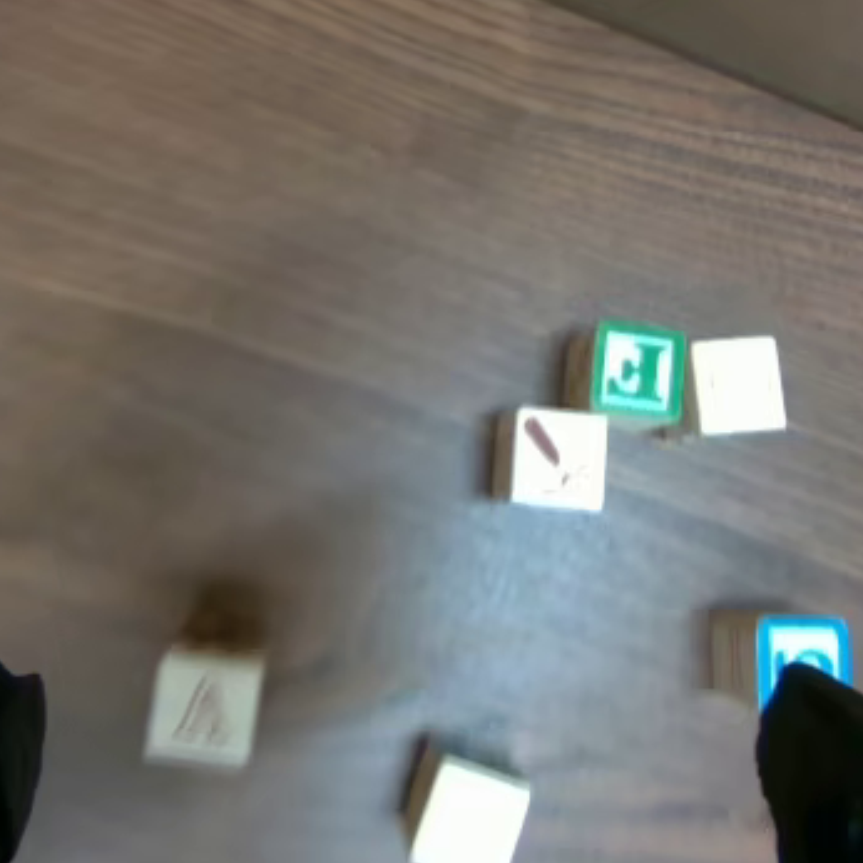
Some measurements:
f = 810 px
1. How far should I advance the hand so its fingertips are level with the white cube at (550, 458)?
155 mm from the fingertips.
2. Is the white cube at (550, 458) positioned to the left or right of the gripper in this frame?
Right!
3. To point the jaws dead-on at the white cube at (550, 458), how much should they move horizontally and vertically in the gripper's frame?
Go 57 mm to the right and 51 mm down.
